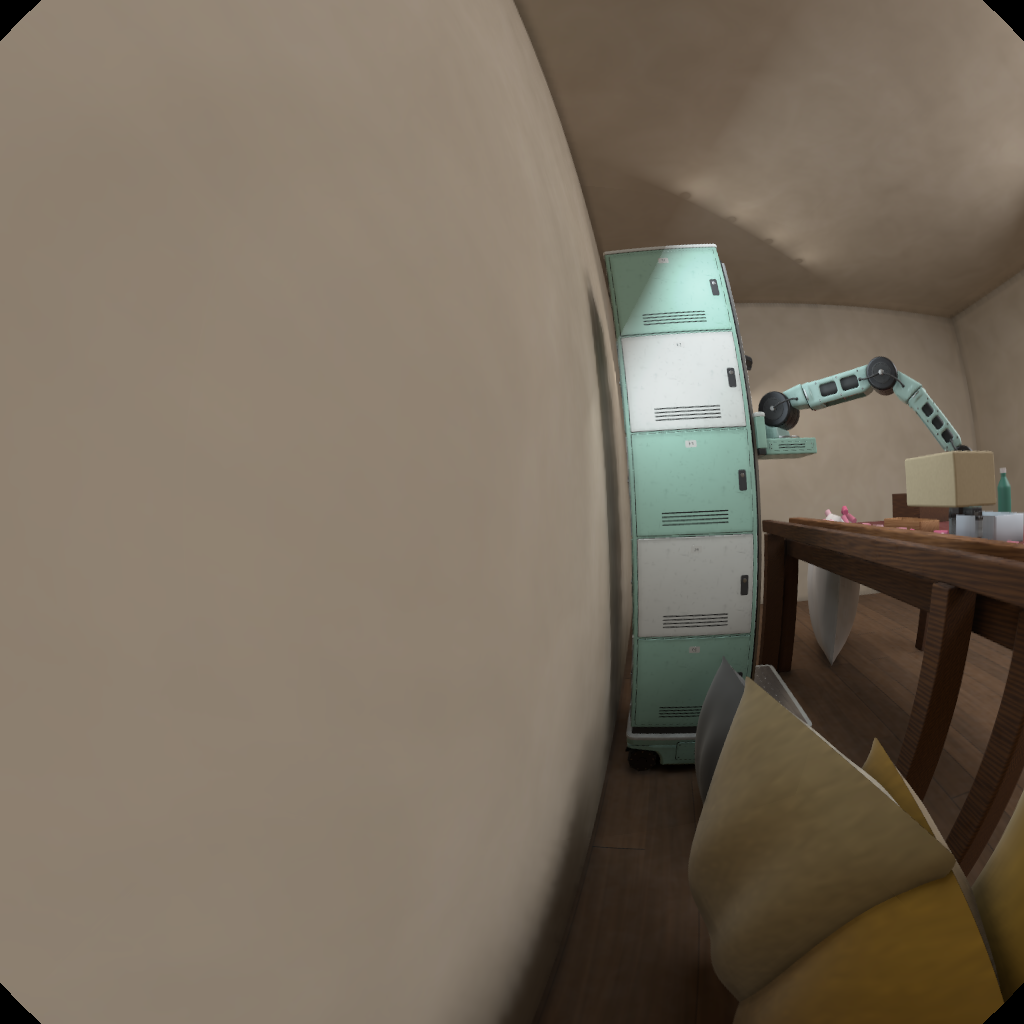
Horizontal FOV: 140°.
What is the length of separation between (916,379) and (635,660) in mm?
3957

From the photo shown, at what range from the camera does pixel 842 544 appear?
3.150 feet

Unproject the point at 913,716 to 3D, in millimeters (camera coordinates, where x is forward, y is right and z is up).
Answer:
(493, 811, -413)

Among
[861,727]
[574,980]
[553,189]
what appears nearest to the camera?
[574,980]

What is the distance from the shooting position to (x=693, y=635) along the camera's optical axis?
3.653ft

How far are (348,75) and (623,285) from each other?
3.957 feet

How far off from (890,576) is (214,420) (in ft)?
4.360

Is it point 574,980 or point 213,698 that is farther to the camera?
point 574,980

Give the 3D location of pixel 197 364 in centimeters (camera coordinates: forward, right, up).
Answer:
(9.0, -8.9, 4.2)

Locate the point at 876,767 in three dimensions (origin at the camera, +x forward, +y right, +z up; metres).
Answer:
(0.303, 0.444, -0.311)

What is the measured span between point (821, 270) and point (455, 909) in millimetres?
3778

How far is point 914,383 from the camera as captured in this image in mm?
733

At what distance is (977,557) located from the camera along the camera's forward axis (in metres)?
0.389

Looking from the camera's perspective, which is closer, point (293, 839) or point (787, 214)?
point (293, 839)

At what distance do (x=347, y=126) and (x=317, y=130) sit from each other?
0.029 m

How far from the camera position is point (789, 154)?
47.56 inches

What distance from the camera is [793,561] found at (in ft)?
5.591

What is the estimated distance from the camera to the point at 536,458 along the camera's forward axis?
1.468 feet

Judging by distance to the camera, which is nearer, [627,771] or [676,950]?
[676,950]

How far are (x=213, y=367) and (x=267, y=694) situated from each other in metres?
0.102

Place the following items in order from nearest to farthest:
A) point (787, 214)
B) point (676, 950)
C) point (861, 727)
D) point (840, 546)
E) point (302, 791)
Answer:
point (302, 791) < point (676, 950) < point (840, 546) < point (861, 727) < point (787, 214)

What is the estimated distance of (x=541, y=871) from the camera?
40.6 cm

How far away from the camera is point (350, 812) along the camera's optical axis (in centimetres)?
13.3
